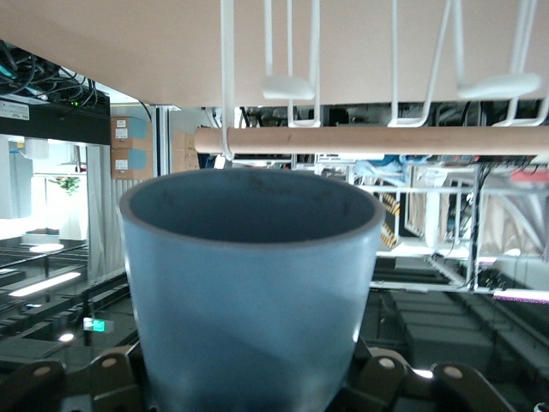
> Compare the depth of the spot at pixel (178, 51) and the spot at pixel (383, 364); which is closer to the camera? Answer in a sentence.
The spot at pixel (383, 364) is closest.
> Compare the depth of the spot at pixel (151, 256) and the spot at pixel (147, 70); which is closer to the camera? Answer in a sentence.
The spot at pixel (151, 256) is closest.
